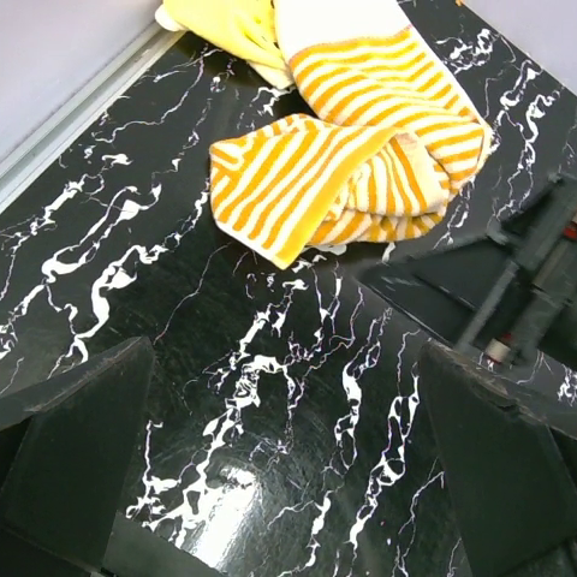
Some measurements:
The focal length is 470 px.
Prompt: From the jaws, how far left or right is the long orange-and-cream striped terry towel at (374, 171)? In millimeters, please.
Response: right by 68 millimeters

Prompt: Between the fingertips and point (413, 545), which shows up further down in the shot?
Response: point (413, 545)

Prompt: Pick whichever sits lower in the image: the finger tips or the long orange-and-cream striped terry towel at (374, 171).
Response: the finger tips

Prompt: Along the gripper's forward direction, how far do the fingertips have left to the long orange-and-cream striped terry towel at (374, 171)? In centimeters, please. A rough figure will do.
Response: ~24 centimeters

